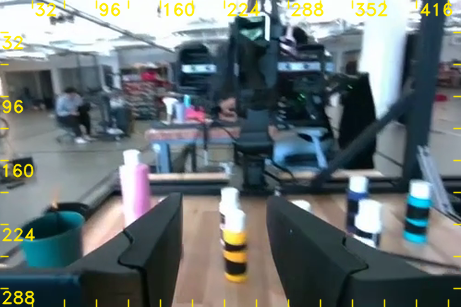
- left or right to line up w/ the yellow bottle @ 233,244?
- Right
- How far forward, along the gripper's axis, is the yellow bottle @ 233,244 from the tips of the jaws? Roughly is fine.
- About 25 centimetres
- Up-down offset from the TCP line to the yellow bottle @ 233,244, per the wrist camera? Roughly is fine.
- Down by 19 centimetres
